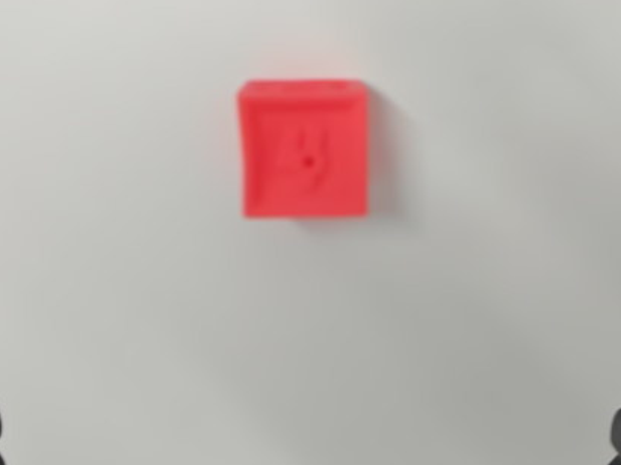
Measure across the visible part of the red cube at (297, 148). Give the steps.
Real span ≈ 5.2 cm
Edges: (244, 148), (367, 148)
Span in the image = 367 - 244 = 123 px
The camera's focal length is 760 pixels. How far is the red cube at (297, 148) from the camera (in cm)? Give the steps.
Depth = focal length * real span / span in the image = 760 * 5.2 / 123 = 32.1 cm
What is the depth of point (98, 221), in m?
0.380
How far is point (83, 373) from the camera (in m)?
0.402
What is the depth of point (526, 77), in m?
0.361
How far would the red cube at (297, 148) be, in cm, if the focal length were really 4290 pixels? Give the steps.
Depth = focal length * real span / span in the image = 4290 * 5.2 / 123 = 181.4 cm
